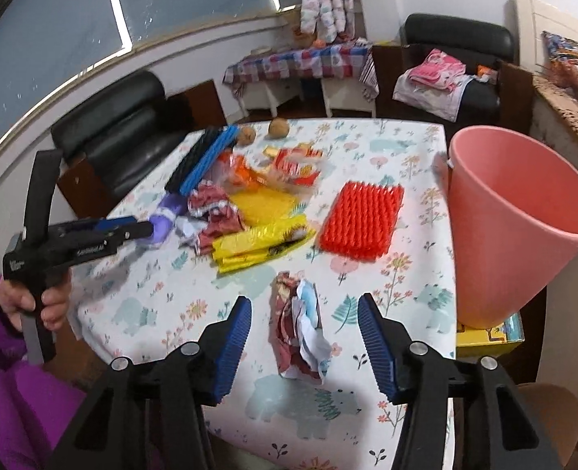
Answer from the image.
Input: Let me know the depth of the spot at pixel column 475, row 306. Use a full sentence.
Output: The range from the camera to the spot at pixel column 475, row 306 is 25.7 cm.
Input: does the spot at pixel column 149, row 146 sit closer to the lens than the spot at pixel column 283, row 215 does
Answer yes or no.
Output: No.
Input: Farther one, the spot at pixel column 269, row 368 or the spot at pixel column 299, row 122? Use a full sentence.
Output: Ranking the spot at pixel column 269, row 368 and the spot at pixel column 299, row 122 by depth, the farther comes out as the spot at pixel column 299, row 122.
Input: Guess how far the spot at pixel column 398, row 206 is from the lens. Use a full sentence.
Output: From the viewpoint of this photo, the spot at pixel column 398, row 206 is 21.5 cm away.
Input: How far apart, point to point, are the spot at pixel column 403, row 70 and the spot at pixel column 149, row 146? Use a full sentence.
Output: Measured point to point, the spot at pixel column 403, row 70 and the spot at pixel column 149, row 146 are 140.6 cm apart.
Input: The spot at pixel column 403, row 70 — depth? Use a full sentence.
Output: The camera depth at the spot at pixel column 403, row 70 is 104.6 cm.
Input: Measure how far the spot at pixel column 283, row 215 and the spot at pixel column 269, row 368 are from each other. Use a full sentence.
Output: The spot at pixel column 283, row 215 and the spot at pixel column 269, row 368 are 15.1 cm apart.
Input: Tell me how far it is between the spot at pixel column 398, row 206 and the spot at pixel column 475, row 306. Use a full sentence.
Output: Between the spot at pixel column 398, row 206 and the spot at pixel column 475, row 306, the distance is 19.7 cm.
